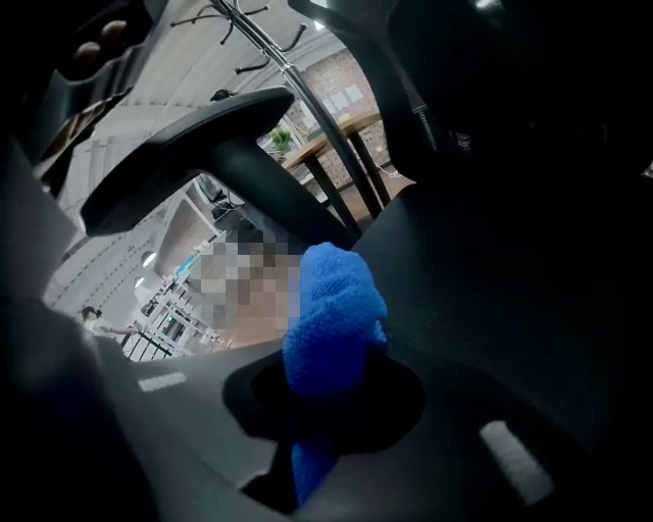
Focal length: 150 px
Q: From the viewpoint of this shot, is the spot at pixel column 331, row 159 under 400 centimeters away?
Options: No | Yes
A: Yes
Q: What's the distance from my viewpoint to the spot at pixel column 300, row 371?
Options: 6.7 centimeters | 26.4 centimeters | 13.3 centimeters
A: 6.7 centimeters
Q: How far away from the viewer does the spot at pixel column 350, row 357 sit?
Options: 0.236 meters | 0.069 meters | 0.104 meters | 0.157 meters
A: 0.069 meters
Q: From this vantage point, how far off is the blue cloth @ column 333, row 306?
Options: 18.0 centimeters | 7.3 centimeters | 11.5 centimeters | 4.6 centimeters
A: 7.3 centimeters
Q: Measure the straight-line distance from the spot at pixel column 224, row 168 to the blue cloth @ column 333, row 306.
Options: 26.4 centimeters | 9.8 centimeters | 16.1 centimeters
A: 16.1 centimeters
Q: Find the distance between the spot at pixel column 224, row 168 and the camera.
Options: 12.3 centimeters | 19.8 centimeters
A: 12.3 centimeters
